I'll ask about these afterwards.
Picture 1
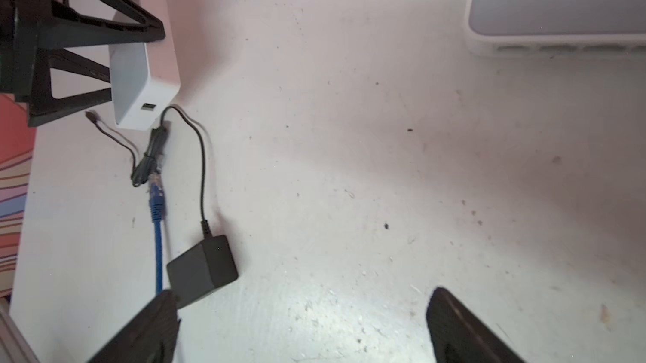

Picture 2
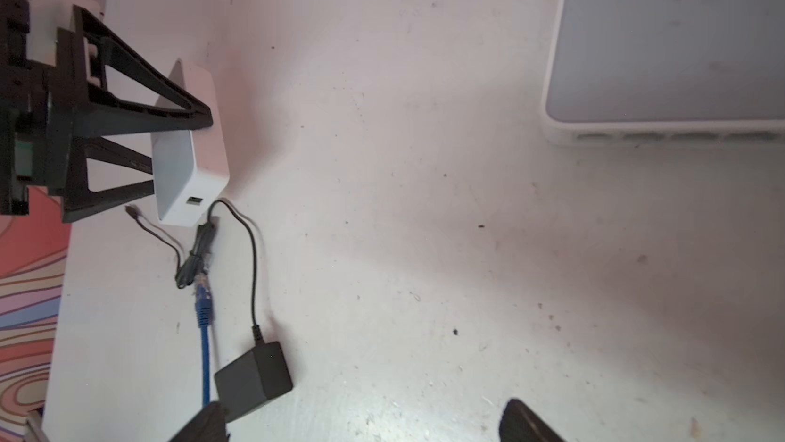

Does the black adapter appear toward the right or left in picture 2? Left
